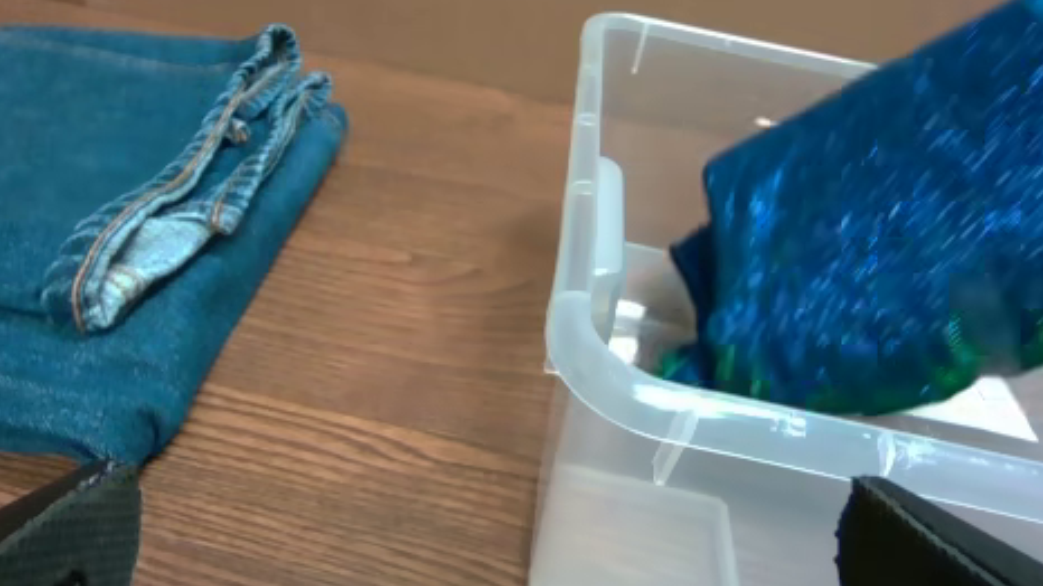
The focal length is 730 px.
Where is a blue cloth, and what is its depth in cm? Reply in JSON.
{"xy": [932, 247], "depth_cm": 24.0}
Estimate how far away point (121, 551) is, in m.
0.092
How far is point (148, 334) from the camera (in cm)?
27.5
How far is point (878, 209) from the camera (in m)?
0.253
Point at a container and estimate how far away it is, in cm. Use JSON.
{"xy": [600, 294], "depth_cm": 18.4}
